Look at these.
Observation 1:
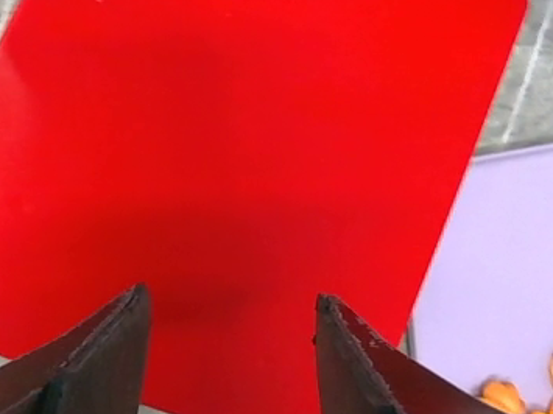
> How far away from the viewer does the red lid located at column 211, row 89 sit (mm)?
Approximately 229 millimetres.
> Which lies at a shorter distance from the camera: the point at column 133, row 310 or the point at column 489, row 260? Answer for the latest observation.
The point at column 133, row 310.
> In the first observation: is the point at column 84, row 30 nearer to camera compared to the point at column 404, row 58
Yep.
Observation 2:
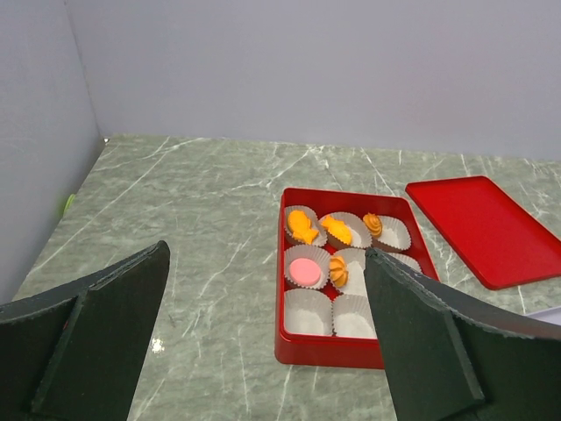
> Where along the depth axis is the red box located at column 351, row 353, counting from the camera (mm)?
Approximately 369 millimetres.
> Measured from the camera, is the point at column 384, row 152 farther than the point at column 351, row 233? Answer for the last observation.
Yep.
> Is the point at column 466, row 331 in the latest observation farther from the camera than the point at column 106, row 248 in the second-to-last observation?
Nope.
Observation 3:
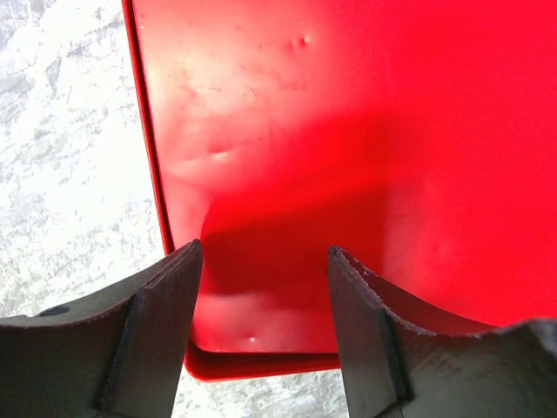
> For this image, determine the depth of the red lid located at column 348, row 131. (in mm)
Approximately 160 millimetres.
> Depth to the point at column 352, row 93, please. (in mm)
Approximately 158 millimetres.
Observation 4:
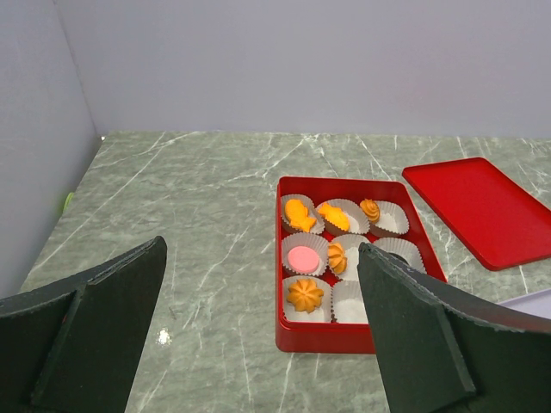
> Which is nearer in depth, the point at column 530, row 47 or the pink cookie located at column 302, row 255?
The pink cookie located at column 302, row 255.
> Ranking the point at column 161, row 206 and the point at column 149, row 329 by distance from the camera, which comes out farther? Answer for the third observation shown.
The point at column 161, row 206.
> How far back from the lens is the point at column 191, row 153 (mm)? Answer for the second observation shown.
Approximately 681 millimetres.
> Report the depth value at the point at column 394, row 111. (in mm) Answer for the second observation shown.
Approximately 719 millimetres.
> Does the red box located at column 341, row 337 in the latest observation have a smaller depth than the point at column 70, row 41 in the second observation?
Yep.
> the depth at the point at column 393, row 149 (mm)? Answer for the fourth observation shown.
Approximately 714 millimetres.
